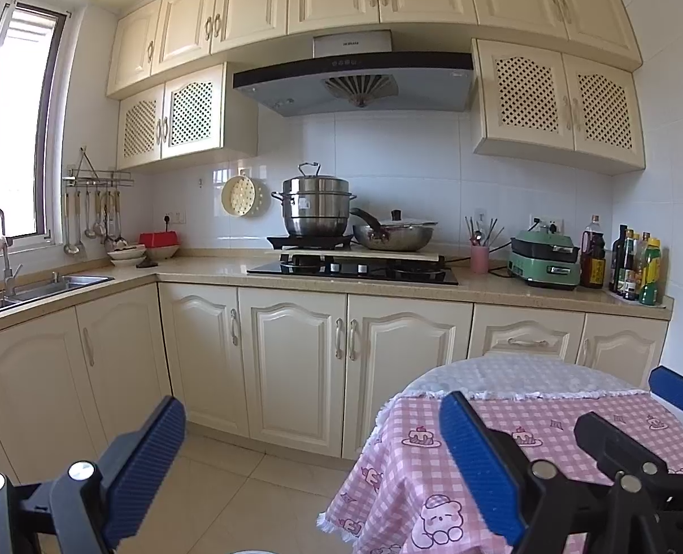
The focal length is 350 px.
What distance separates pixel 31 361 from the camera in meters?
0.702

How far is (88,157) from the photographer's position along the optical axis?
54.28 inches

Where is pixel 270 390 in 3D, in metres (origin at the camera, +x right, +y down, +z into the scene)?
(-0.266, 0.429, 1.249)

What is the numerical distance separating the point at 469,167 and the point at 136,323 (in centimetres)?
156.5

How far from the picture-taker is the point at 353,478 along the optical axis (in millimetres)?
501

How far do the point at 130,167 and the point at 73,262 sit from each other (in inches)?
23.61

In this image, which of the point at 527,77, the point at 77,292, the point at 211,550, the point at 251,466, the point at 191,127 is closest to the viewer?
the point at 211,550

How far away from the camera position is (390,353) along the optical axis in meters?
1.106

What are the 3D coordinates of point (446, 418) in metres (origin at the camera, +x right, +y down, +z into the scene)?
(0.037, 0.048, 0.109)

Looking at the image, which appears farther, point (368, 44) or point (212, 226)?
point (212, 226)

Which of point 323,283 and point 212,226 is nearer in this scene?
point 323,283

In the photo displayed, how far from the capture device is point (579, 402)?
0.488m

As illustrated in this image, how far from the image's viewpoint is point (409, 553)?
1.004ft

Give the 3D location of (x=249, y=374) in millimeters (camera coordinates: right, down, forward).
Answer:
(-347, 370, 1260)

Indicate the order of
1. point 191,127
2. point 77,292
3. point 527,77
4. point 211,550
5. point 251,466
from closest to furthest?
point 211,550 < point 77,292 < point 527,77 < point 251,466 < point 191,127

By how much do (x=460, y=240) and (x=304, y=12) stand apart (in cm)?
119.3

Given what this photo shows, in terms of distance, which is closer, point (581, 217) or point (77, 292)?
point (77, 292)

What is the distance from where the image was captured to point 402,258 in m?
1.166

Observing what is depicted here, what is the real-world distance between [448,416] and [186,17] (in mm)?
1903

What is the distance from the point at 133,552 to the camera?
68.5 cm

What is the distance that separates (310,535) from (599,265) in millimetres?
1445

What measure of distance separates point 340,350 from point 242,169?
1134 millimetres

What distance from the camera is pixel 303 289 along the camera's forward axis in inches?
44.96
